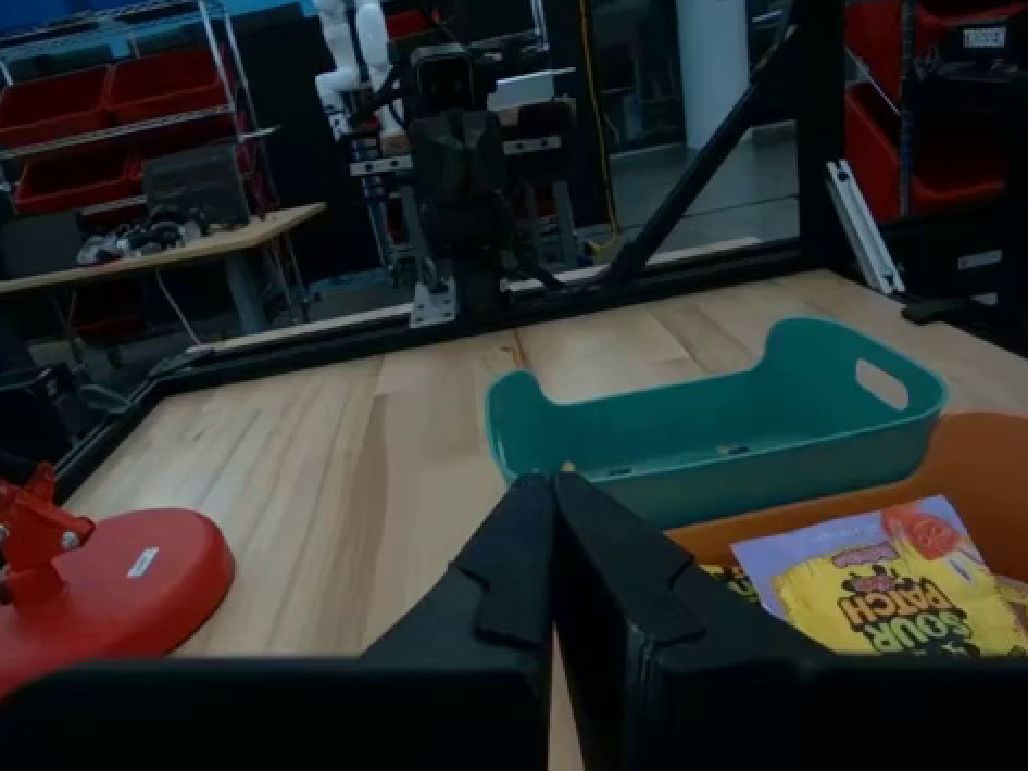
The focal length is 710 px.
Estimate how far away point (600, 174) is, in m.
4.405
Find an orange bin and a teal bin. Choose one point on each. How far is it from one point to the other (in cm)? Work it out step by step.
Orange bin: pixel (1024, 476), depth ~ 27.4 cm
Teal bin: pixel (811, 454), depth ~ 29.3 cm
Offset in the image plane ~ 7.6 cm
Depth offset = 29.3 - 27.4 = 1.9 cm
Total distance = sqrt(offset in the image plane**2 + depth offset**2) = sqrt(7.6**2 + 1.9**2) = 7.8 cm
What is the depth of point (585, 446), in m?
0.433
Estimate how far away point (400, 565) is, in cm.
40.2
